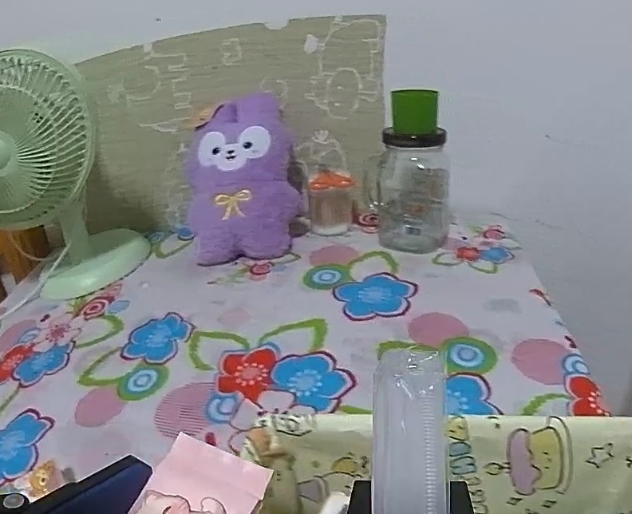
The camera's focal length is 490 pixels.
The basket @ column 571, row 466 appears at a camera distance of 19 cm.
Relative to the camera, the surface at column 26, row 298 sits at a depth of 59 cm.
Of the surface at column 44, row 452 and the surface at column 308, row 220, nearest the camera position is the surface at column 44, row 452.
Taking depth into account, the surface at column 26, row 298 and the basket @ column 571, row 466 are 66 cm apart.
